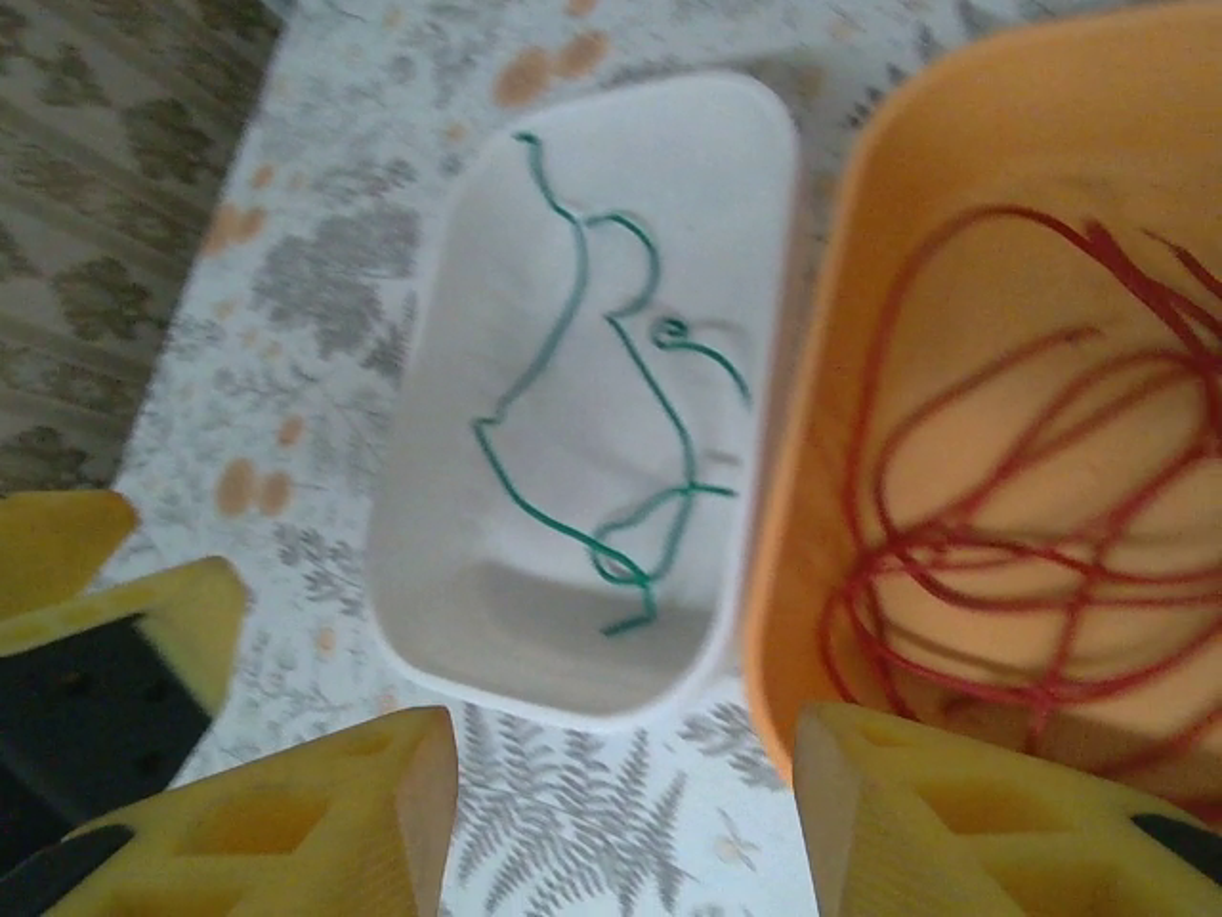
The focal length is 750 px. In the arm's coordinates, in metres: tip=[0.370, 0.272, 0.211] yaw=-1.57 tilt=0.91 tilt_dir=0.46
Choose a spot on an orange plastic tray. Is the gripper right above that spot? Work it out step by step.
Orange plastic tray: at (812, 497)
Where the gripper would land: (898, 727)
Offset right in the picture: about -0.009 m
Offset up in the picture: about 0.070 m
Picture right, in the arm's axes = (cos(yaw), sin(yaw)) = (cos(-1.57), sin(-1.57)) = (0.001, -1.000)
Picture up, in the arm's axes = (-sin(yaw), cos(yaw)) = (1.000, 0.001)
Move = offset right * picture right + offset up * picture up = -0.009 * (0.001, -1.000) + 0.070 * (1.000, 0.001) = (0.070, 0.009) m
Target = tip + move = (0.370, 0.272) + (0.070, 0.009) = (0.440, 0.281) m
Length of the move = sqrt(0.070^2 + 0.009^2) = 0.071 m
Lined up (within 0.02 m)? 0.071 >= 0.02, so no
